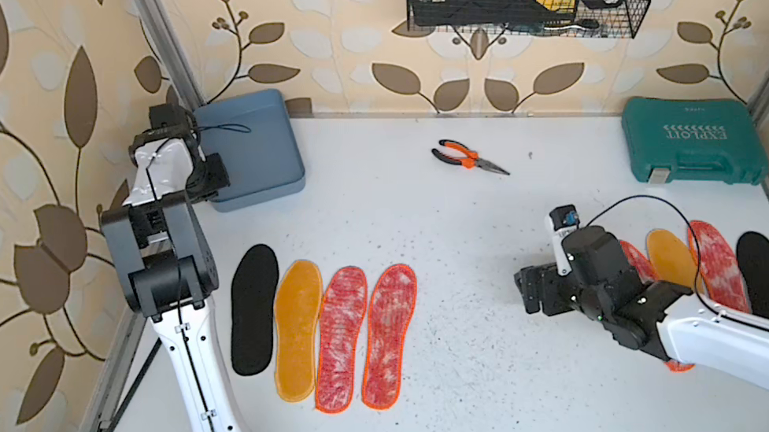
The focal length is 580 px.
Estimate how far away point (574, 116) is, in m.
1.254
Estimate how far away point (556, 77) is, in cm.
118.8
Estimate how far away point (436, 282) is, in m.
0.986
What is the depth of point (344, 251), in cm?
102.9
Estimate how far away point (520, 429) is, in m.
0.837
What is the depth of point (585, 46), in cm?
113.2
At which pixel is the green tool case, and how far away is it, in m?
(668, 139), 1.129 m
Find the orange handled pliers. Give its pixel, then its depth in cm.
(471, 160), 114.3 cm
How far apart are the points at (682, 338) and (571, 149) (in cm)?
60.5
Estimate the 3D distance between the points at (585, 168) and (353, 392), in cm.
59.5
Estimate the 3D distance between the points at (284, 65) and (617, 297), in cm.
81.1
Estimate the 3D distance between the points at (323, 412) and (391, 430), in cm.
10.3
